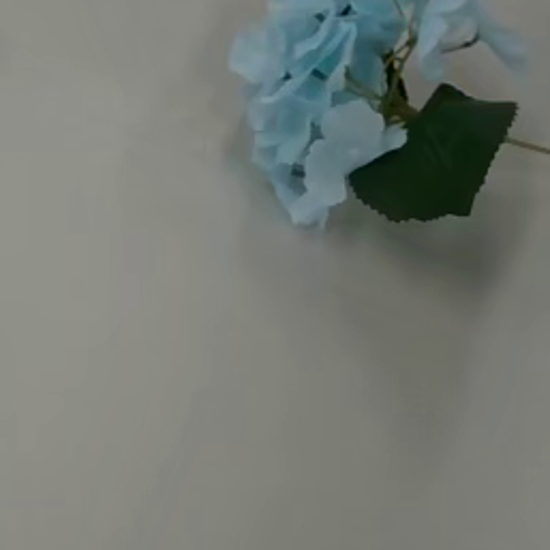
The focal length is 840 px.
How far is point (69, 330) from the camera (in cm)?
42.4
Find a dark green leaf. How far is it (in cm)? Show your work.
Pixel: (448, 153)
Edge pixels: (398, 220), (459, 91)
Span in the image = √((459 - 398)² + (220 - 91)²) = 143 px
True span ≈ 7.1 cm
Depth = focal length × true span / span in the image = 840 × 7.1 / 143 = 41.7 cm
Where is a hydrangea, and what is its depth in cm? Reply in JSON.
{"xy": [324, 78], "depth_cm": 43.5}
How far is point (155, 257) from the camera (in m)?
0.449
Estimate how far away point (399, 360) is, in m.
0.439
